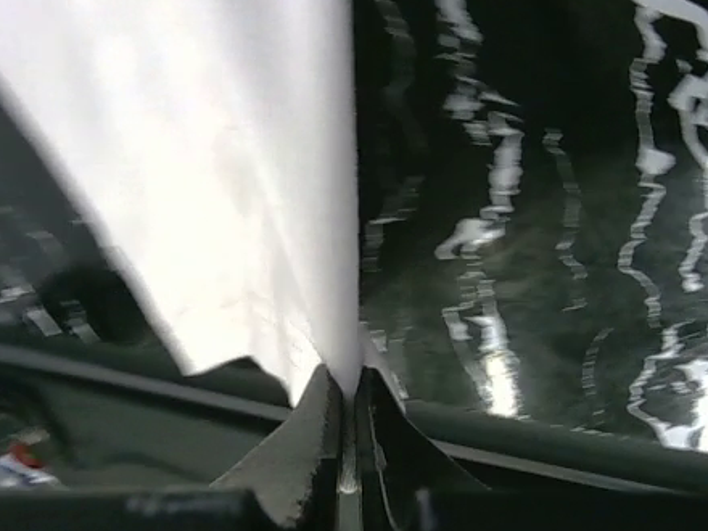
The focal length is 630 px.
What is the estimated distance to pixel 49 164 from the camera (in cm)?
28.6

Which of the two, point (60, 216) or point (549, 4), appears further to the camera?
point (60, 216)

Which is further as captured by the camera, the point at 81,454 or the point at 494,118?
the point at 81,454

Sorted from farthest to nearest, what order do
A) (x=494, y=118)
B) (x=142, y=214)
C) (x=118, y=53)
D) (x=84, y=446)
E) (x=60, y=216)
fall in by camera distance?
(x=84, y=446)
(x=60, y=216)
(x=142, y=214)
(x=118, y=53)
(x=494, y=118)

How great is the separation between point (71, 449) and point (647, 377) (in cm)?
39.4

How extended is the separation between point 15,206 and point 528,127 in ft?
0.857

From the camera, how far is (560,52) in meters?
0.162

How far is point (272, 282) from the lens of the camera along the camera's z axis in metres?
0.255

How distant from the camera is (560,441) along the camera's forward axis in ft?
0.760

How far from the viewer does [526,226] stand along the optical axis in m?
0.191

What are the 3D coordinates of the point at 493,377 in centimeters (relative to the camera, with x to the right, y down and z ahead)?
(5.1, 4.1, 22.8)

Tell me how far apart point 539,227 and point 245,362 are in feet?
0.533

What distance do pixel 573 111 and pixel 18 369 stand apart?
40.0cm

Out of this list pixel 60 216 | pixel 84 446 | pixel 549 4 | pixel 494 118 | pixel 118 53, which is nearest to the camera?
pixel 549 4

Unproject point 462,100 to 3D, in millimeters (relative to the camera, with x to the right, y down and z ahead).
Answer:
(31, -46, 180)

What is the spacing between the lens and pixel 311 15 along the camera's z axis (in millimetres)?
189

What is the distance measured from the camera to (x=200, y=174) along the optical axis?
0.802ft

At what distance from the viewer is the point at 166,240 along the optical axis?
10.82 inches

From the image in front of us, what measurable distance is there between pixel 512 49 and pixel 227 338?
0.596ft

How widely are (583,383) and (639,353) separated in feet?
0.077

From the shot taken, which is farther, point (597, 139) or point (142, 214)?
point (142, 214)

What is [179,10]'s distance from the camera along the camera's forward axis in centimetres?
21.1

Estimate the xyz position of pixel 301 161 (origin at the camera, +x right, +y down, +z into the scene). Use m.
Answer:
(-0.017, -0.034, 0.212)
